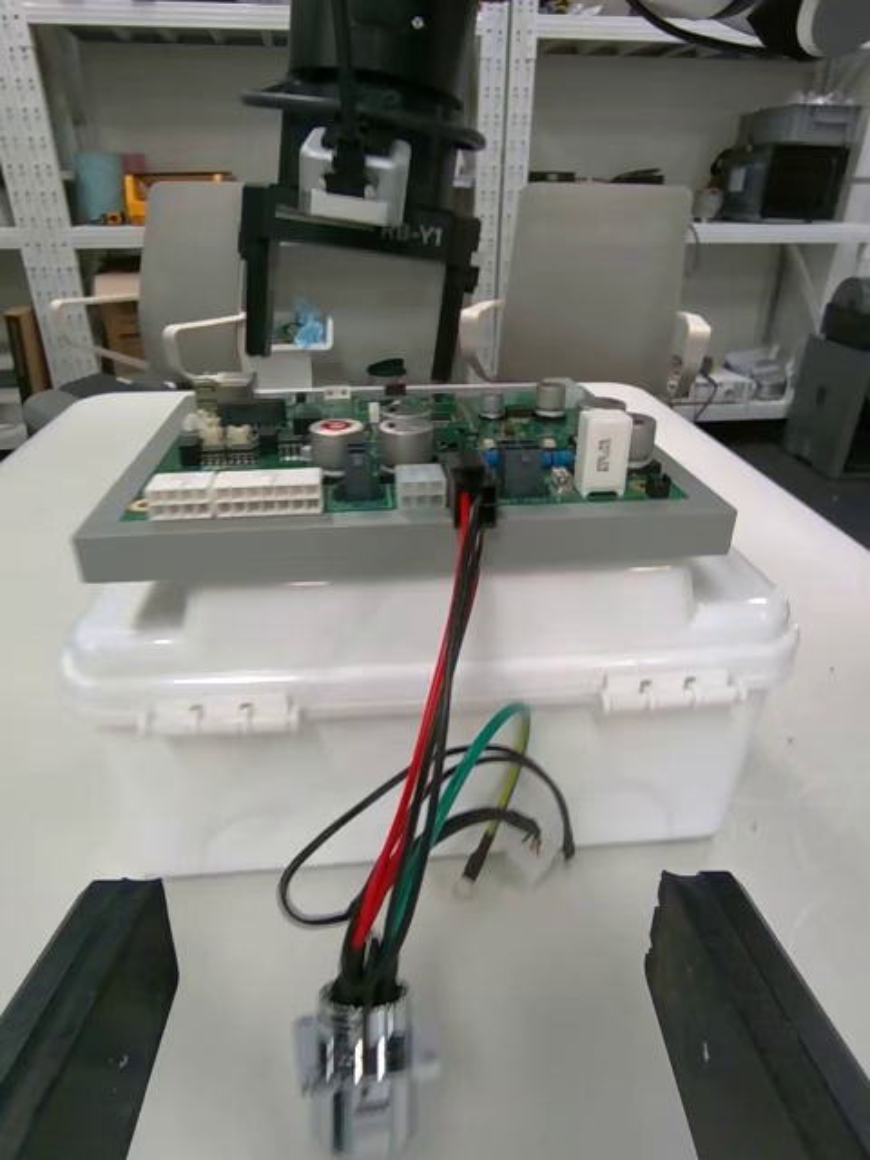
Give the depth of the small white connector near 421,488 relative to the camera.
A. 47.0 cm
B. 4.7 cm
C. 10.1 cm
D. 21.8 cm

D

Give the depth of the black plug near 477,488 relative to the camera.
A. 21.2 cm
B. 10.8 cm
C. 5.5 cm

A

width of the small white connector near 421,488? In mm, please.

16 mm.

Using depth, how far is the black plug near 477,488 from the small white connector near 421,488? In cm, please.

1.8 cm.

